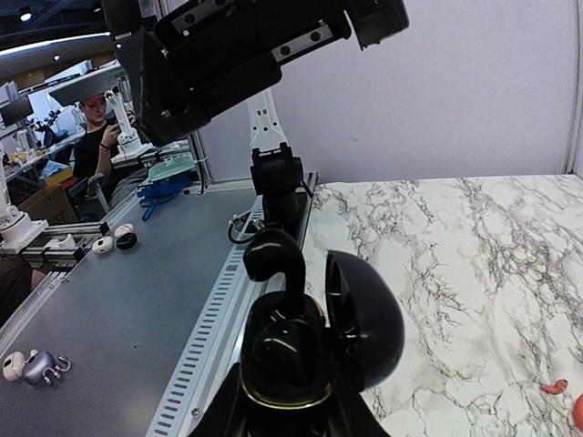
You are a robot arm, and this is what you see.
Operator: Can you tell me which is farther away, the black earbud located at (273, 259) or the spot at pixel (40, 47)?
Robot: The spot at pixel (40, 47).
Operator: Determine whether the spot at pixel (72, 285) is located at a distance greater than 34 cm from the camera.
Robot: Yes.
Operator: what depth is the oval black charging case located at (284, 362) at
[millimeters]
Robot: 70 mm.
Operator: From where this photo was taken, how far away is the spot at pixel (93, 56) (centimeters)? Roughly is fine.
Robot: 396 cm.
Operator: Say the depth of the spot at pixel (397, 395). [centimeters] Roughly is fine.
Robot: 27 cm.
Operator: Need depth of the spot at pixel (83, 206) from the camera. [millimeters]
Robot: 2732 mm.
